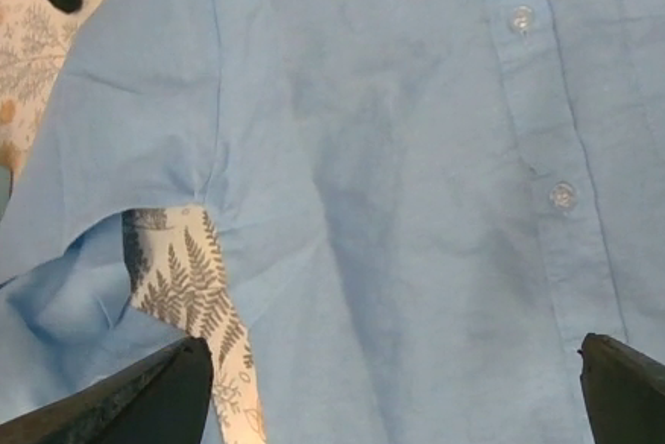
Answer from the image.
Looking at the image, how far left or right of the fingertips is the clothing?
right: 6.7 centimeters

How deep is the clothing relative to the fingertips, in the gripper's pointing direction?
17.5 centimeters

